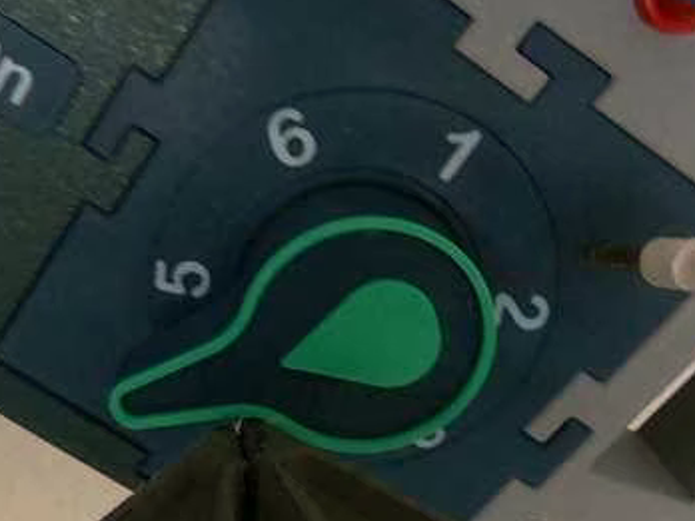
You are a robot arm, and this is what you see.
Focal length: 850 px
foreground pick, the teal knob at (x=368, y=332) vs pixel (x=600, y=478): teal knob at (x=368, y=332)
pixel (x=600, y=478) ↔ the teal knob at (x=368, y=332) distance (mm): 67
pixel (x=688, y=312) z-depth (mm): 165
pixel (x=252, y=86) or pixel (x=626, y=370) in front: pixel (x=252, y=86)
